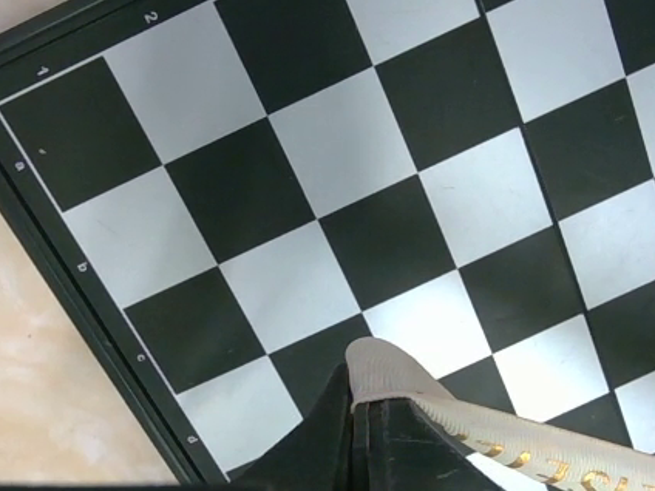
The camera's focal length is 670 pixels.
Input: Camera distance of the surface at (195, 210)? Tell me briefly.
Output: The estimated depth of the surface at (195, 210) from the camera is 21.3 centimetres.
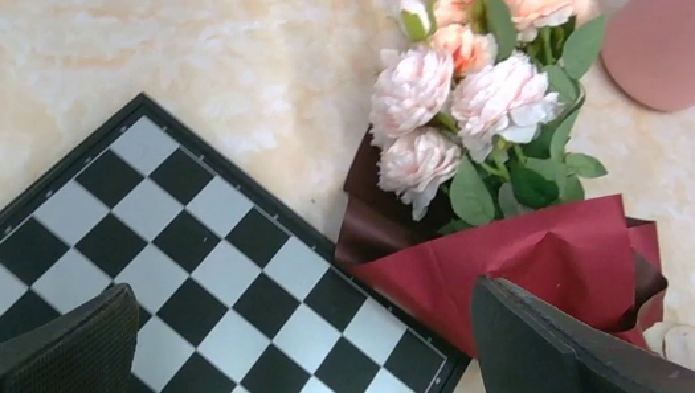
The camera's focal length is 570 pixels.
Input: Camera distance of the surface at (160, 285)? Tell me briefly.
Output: The estimated depth of the surface at (160, 285) from the camera is 37.3 centimetres.
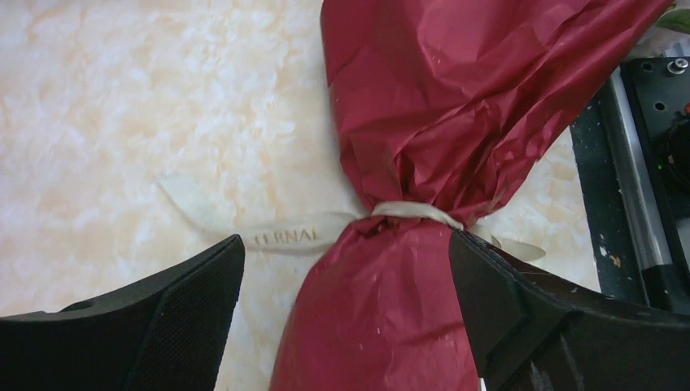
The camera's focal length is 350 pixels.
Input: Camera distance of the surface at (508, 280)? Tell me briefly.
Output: The estimated depth of the surface at (508, 280) from the camera is 9.7 centimetres.
